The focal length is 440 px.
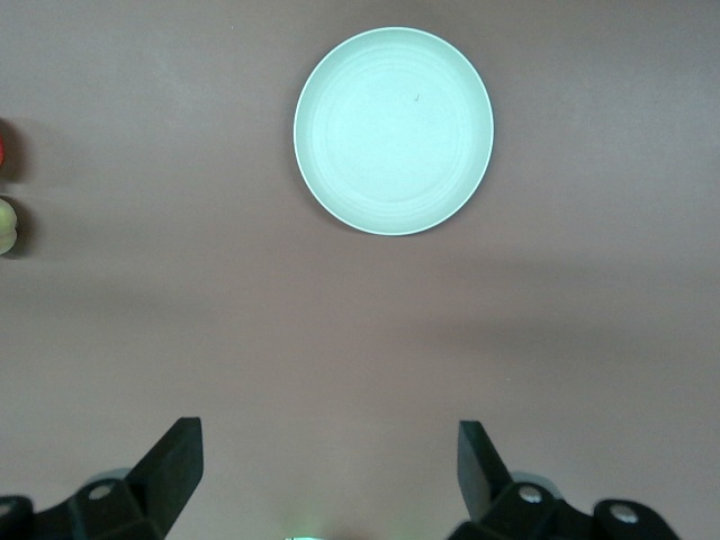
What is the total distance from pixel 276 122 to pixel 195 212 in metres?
0.150

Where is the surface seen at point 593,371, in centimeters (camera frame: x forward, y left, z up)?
(57.5, -30.6, -13.3)

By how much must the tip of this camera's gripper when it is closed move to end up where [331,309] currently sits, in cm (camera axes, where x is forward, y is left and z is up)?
(40.1, 3.0, 1.0)

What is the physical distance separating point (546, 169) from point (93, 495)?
0.530 metres

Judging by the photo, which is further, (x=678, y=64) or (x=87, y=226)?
(x=87, y=226)

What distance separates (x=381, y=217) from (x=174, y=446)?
1.381 feet

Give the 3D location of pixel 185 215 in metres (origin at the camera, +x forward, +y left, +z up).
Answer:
(0.539, 0.221, 0.070)

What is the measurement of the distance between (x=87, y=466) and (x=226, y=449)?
211 mm

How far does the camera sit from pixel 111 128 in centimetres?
51.5

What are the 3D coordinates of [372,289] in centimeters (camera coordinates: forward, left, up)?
(55.6, -1.3, -2.3)

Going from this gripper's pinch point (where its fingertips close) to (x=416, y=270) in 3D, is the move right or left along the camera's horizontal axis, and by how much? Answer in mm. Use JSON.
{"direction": "right", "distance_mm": 79}

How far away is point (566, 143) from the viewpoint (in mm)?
508

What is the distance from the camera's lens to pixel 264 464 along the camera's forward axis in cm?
62.0

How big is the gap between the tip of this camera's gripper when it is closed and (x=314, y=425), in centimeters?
47.0

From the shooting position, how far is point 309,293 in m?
0.560

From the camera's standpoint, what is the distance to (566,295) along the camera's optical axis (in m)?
0.551

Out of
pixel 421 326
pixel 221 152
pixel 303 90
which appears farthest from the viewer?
pixel 421 326

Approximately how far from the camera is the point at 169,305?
56.8 cm

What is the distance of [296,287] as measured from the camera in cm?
55.8

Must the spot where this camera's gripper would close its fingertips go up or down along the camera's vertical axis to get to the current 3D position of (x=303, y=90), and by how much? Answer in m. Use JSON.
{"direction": "up", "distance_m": 0.260}

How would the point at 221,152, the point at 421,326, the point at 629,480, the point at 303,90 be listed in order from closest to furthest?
the point at 303,90
the point at 221,152
the point at 421,326
the point at 629,480

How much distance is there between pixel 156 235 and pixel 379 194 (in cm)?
28.4

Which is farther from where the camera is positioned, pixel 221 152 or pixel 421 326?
pixel 421 326

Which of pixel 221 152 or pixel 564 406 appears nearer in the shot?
pixel 221 152

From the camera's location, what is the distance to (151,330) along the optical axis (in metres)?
0.576

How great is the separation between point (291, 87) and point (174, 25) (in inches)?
5.75

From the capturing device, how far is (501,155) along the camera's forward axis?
0.512m
